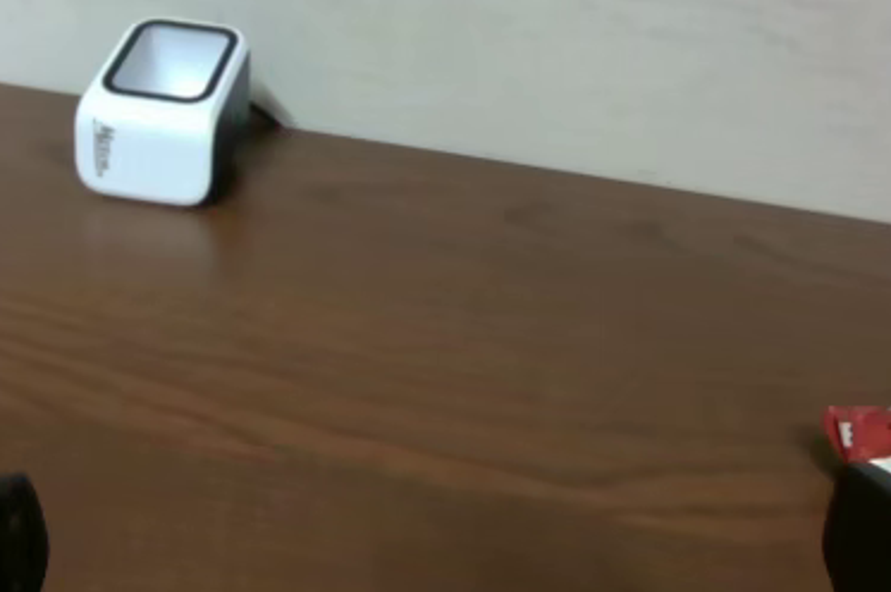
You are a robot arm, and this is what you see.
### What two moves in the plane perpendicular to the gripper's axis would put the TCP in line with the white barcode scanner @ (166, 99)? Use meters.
Move 0.16m left and 0.04m down.

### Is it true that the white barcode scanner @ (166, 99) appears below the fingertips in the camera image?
No.

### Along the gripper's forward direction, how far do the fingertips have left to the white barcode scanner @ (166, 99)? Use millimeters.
396mm more.

